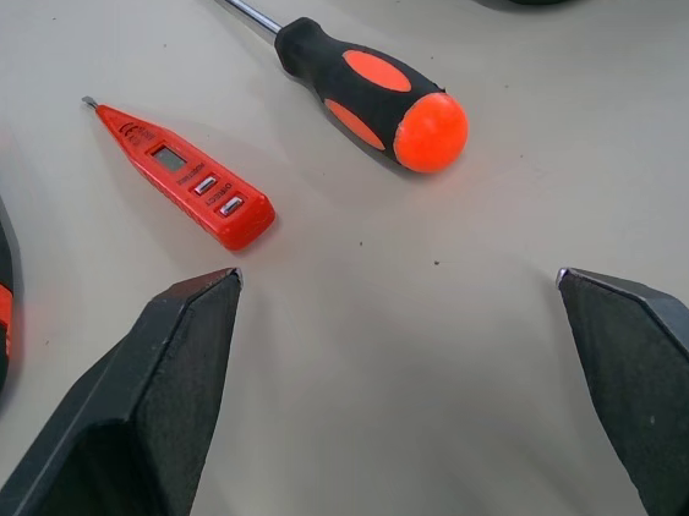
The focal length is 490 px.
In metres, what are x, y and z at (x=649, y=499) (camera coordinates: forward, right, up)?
(0.069, 0.045, -0.036)

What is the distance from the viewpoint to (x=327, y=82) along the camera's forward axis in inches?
5.84

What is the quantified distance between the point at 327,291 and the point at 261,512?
5.3 centimetres

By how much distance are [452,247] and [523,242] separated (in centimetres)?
1.8

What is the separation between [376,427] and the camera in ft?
0.331

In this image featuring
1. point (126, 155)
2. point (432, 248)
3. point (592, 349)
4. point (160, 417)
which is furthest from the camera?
point (126, 155)

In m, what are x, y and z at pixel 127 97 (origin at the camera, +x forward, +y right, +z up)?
(0.191, -0.084, 0.063)

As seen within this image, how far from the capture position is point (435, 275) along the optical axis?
0.120m

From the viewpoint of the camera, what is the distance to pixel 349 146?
0.154 m

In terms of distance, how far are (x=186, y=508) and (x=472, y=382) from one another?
6.0 cm

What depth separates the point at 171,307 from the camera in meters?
0.075

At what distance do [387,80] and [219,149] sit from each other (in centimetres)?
6.3

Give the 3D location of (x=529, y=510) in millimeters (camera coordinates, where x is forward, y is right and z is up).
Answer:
(87, 34, -47)

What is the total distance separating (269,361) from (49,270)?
86 mm

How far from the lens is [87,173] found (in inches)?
6.83

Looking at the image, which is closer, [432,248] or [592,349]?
[592,349]

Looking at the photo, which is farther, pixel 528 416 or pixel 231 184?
pixel 231 184

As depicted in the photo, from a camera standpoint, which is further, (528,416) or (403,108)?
(403,108)

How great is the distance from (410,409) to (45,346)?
4.14 inches

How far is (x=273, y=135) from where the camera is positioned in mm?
164

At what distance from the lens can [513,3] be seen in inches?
6.84

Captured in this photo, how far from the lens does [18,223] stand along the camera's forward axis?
0.168m

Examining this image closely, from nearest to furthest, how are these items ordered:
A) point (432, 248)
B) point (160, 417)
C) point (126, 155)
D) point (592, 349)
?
point (160, 417) < point (592, 349) < point (432, 248) < point (126, 155)
